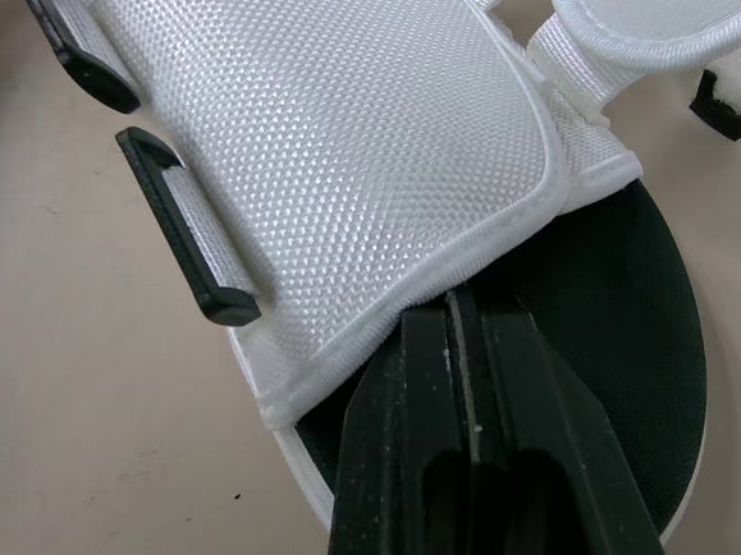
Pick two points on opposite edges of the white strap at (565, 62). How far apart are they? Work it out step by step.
Actual size: about 2.3 cm
Edges: (533, 39), (613, 96)
Size in the image = sqrt((613 - 533)^2 + (96 - 39)^2) = 98 px
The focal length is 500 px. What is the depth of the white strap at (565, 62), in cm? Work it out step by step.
Depth = focal length * actual size / size in the image = 500 * 2.3 / 98 = 11.7 cm
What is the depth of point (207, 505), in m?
0.100
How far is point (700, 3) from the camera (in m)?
0.094
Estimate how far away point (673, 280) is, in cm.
12.0
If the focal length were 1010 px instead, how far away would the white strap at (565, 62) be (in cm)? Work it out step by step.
Depth = focal length * actual size / size in the image = 1010 * 2.3 / 98 = 23.7 cm
